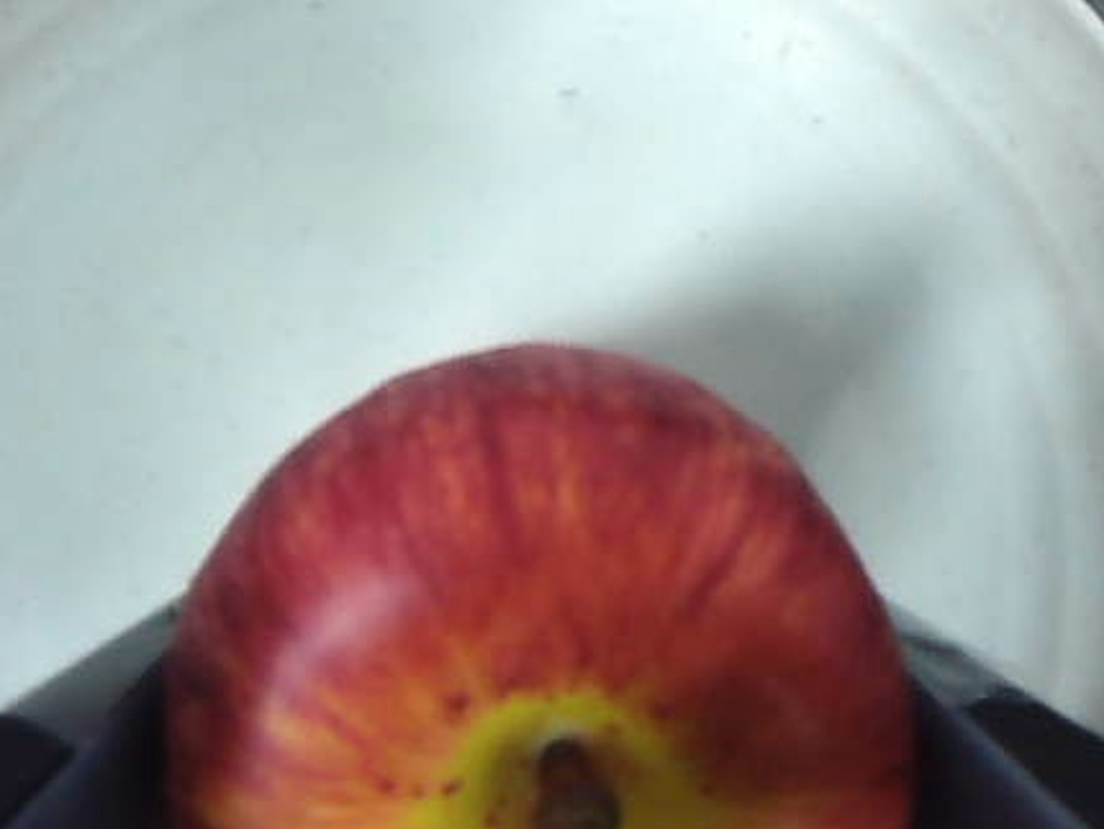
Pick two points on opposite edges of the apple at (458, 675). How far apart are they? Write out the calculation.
Physical size ~ 6.2 cm
Edge pixels: (170, 675), (905, 675)
Apparent size = 905 - 170 = 735 px
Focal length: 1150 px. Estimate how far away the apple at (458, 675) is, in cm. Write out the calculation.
Depth = focal length * physical size / apparent size = 1150 * 6.2 / 735 = 9.7 cm
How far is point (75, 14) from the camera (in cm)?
16.6
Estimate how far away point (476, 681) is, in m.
0.088
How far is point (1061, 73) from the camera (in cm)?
14.4
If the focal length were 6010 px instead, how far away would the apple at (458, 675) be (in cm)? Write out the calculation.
Depth = focal length * physical size / apparent size = 6010 * 6.2 / 735 = 50.7 cm
